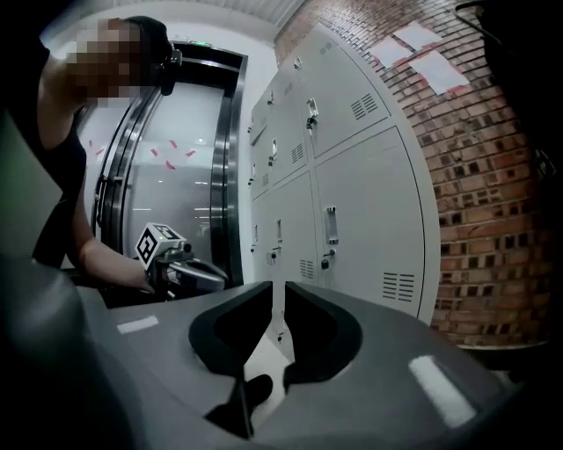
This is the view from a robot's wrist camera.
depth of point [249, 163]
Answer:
96.0 cm
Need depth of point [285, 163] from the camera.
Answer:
58.3 cm
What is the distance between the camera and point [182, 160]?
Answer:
90.0 cm
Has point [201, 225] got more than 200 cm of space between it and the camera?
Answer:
no
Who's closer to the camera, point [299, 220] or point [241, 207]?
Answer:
point [299, 220]
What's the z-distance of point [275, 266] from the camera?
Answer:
64.4 cm
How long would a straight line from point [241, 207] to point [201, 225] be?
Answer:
36.5 cm
